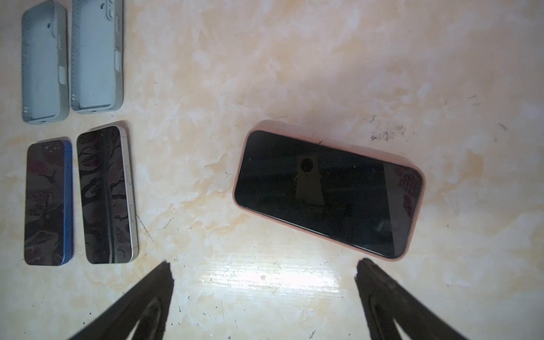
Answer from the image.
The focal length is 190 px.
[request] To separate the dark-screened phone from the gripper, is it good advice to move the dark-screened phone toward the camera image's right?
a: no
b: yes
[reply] b
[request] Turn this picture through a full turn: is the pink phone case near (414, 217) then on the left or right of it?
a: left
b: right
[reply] b
